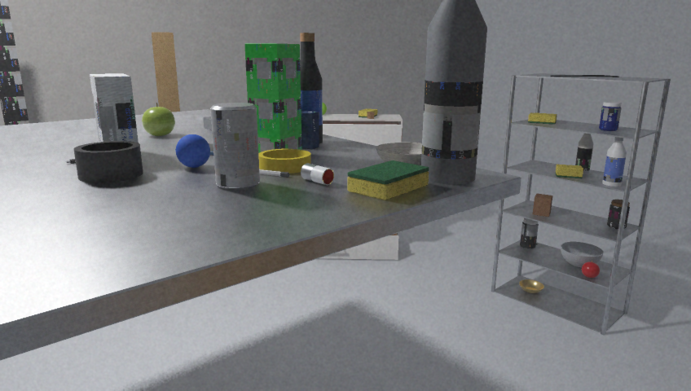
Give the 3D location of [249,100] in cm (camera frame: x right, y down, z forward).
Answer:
(-17.7, -17.6, 93.2)

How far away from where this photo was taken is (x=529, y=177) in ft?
7.84

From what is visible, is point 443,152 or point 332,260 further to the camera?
point 332,260

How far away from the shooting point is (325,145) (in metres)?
1.08

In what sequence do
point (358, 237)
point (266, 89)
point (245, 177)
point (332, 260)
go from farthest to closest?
point (332, 260) > point (266, 89) > point (245, 177) > point (358, 237)

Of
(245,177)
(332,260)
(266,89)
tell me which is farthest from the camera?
(332,260)

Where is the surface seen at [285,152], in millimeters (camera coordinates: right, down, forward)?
(-109, -78, 917)

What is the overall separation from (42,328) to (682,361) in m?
2.14

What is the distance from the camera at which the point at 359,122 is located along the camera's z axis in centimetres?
288.0

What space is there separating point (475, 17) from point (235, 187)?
42.6cm

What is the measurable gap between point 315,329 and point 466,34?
1.57 m

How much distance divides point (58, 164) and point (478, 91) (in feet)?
2.42

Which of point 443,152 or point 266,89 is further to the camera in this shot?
point 266,89

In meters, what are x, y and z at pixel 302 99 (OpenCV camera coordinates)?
(-0.090, -0.202, 1.062)

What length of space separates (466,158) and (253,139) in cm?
32.4

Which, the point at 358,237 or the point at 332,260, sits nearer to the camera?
the point at 358,237

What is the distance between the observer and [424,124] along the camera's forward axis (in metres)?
0.79

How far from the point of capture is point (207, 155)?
0.87 meters

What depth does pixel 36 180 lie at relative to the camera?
0.79 m

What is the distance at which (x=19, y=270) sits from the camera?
1.569ft

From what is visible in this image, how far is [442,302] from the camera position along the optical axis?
227.5 cm

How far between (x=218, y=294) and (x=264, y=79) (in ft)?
5.40

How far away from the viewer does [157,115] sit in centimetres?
114.5
